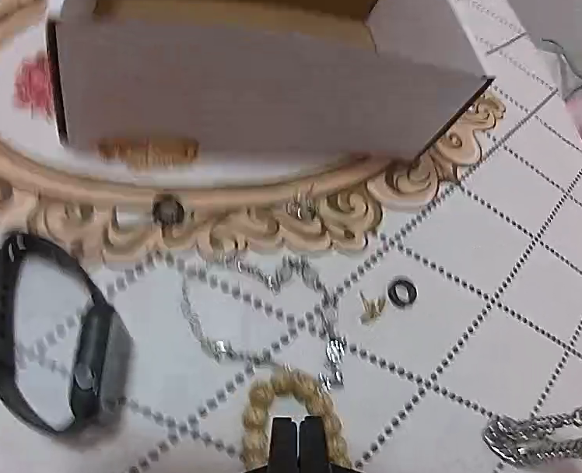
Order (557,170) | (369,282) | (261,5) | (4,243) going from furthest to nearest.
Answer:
(557,170) > (261,5) > (369,282) > (4,243)

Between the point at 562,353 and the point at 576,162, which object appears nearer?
the point at 562,353

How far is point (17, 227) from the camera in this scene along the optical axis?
0.168m

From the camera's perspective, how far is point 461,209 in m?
0.244

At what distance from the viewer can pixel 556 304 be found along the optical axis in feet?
0.791

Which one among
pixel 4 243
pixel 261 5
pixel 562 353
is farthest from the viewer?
pixel 261 5

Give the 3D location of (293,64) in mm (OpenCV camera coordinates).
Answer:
(1, -66, 173)

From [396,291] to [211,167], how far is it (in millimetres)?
98

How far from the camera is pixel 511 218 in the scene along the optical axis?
25.6 centimetres

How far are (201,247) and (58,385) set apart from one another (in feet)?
0.254

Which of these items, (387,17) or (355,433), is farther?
(387,17)

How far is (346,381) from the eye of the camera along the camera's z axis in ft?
0.599

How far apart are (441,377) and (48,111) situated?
0.215 metres

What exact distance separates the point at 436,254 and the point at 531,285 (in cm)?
6.6

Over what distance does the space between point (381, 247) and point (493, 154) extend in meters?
0.118

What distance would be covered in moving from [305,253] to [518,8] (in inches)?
44.11

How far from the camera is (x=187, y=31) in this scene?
0.497ft

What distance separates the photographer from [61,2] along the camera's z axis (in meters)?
0.134

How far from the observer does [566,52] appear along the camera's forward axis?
2.678 feet

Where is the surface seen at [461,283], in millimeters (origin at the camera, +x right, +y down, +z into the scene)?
(84, 22, 223)

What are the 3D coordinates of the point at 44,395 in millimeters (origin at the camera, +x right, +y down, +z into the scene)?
(-87, 53, 145)

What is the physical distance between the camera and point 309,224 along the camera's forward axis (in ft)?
0.685
